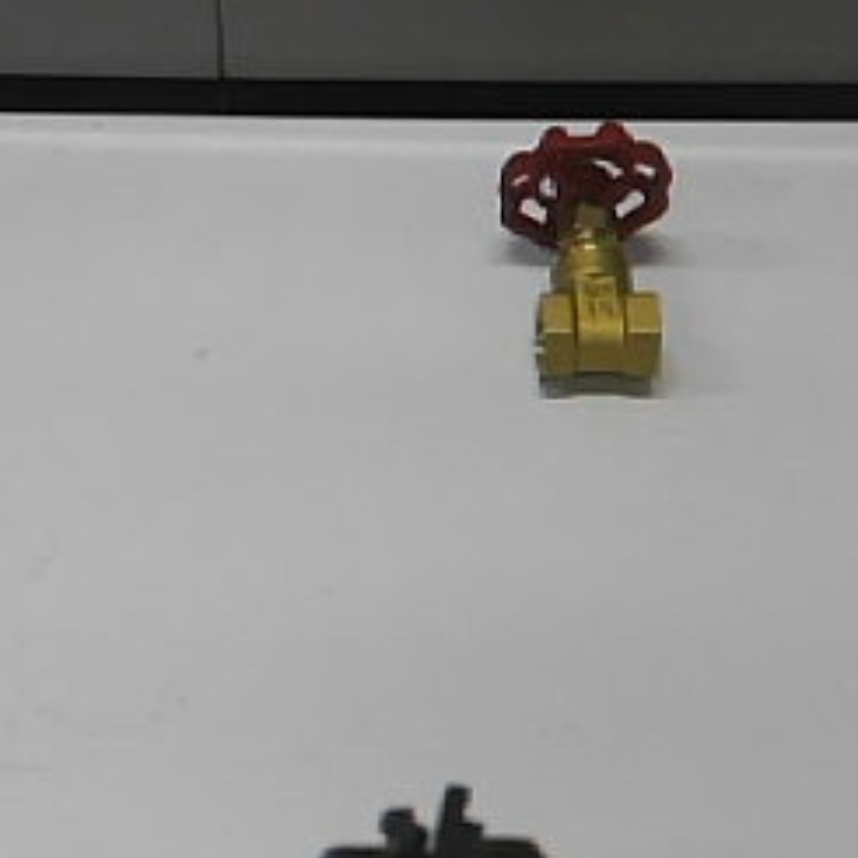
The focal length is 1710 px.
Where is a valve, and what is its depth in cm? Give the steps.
Pixel: (583, 194)
Opposite edges: (586, 134), (586, 390)
Size in the image = 390 − 134 = 256 px
Physical size ≈ 7.3 cm
Depth = focal length × physical size / size in the image = 1710 × 7.3 / 256 = 48.8 cm
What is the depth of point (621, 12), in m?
0.549
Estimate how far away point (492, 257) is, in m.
0.526
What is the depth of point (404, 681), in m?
0.421
